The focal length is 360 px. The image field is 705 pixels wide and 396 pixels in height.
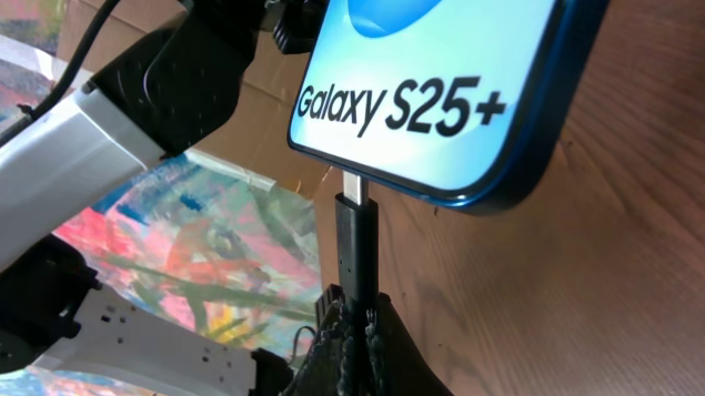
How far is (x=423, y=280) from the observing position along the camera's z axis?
1.499ft

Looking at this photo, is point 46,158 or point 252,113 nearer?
point 46,158

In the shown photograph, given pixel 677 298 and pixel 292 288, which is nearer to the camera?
pixel 677 298

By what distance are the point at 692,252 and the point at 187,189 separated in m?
0.940

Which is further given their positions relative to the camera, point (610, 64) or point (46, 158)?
point (610, 64)

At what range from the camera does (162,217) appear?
96.0cm

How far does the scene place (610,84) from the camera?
0.331 metres

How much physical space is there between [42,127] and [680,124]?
1.368 feet

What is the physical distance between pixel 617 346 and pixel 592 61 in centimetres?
26.7

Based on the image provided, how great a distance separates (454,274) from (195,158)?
2.259 feet

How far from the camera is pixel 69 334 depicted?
29.2cm

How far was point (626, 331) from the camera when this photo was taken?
253 mm

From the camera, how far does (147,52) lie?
0.172 meters

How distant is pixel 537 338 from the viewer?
304 mm

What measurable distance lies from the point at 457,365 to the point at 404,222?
0.730 ft

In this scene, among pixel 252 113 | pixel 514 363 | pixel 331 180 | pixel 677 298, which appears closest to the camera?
pixel 677 298

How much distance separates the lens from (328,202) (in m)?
0.848

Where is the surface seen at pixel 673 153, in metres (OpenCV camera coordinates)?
(0.239, -0.033, 0.267)

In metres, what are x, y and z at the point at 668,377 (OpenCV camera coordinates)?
(0.198, 0.113, 0.226)

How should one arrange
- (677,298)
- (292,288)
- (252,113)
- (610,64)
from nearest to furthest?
(677,298) → (610,64) → (252,113) → (292,288)

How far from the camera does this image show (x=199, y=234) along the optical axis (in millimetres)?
1007

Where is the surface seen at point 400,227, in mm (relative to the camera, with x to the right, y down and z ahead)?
(72, 45, 543)

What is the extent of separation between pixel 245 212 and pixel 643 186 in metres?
0.877
